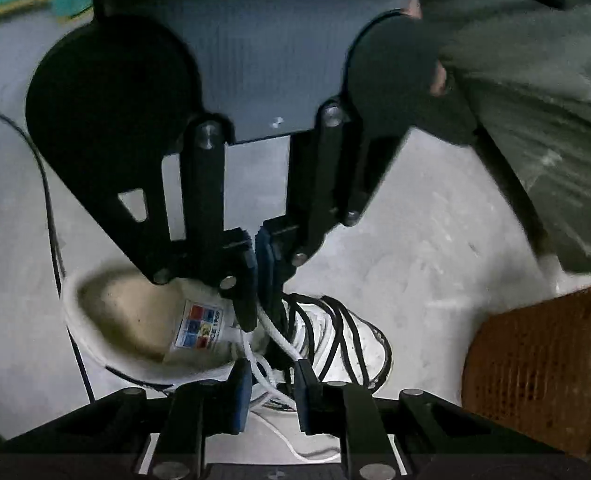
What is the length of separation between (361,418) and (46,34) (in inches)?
20.71

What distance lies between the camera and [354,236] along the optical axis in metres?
0.374

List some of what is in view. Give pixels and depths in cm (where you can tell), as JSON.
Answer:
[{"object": "basket", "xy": [554, 368], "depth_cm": 25.2}, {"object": "white lace", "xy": [279, 339]}, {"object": "black cable", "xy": [48, 189]}]

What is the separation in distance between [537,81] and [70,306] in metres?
0.485

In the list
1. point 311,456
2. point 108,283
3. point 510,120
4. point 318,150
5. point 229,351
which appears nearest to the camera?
point 318,150

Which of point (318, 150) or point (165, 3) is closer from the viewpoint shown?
point (165, 3)

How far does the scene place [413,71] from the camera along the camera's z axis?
0.332 feet

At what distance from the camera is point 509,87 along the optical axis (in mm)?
338

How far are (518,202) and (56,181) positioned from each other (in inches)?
25.29

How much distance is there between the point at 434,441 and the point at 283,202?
12.21 inches

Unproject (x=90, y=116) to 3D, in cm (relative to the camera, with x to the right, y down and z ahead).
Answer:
(-4.5, -3.0, 6.5)

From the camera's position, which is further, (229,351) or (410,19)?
(229,351)

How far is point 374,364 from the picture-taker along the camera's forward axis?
28.4 centimetres

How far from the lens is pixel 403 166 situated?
422 millimetres

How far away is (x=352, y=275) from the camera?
36.2cm

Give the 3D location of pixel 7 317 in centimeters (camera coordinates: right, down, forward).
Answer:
(-26.9, 6.2, 23.9)

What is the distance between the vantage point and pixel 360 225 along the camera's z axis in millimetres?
380

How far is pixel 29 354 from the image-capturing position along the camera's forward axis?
0.238 m
